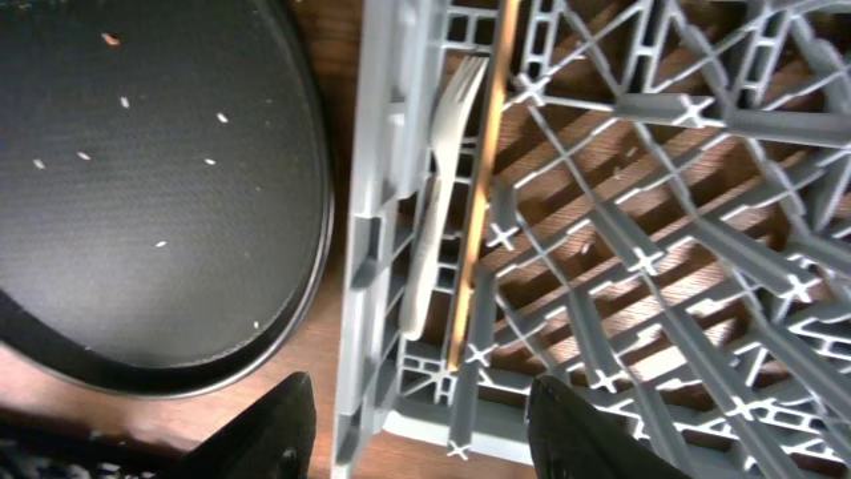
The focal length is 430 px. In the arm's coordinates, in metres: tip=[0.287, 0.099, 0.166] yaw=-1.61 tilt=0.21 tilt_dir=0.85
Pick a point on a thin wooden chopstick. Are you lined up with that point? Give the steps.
Thin wooden chopstick: pixel (476, 218)
Going straight down, the gripper lands at: (469, 223)
Gap right in the picture ≈ 0.005 m
Gap up in the picture ≈ 0.002 m
Picture right, in the arm's axes = (cos(yaw), sin(yaw)) = (cos(-1.61), sin(-1.61)) = (-0.039, -0.999)
Picture up, in the arm's axes = (-sin(yaw), cos(yaw)) = (0.999, -0.039)
Move = gap right · picture right + gap up · picture up = 0.005 · (-0.039, -0.999) + 0.002 · (0.999, -0.039) = (0.002, -0.005) m
New position = tip + move = (0.287, 0.099) + (0.002, -0.005) = (0.289, 0.094) m
Length of the move = √(0.002² + (-0.005)²) = 0.005 m
Lined up (within 0.02 m)? 0.005 < 0.02, so yes
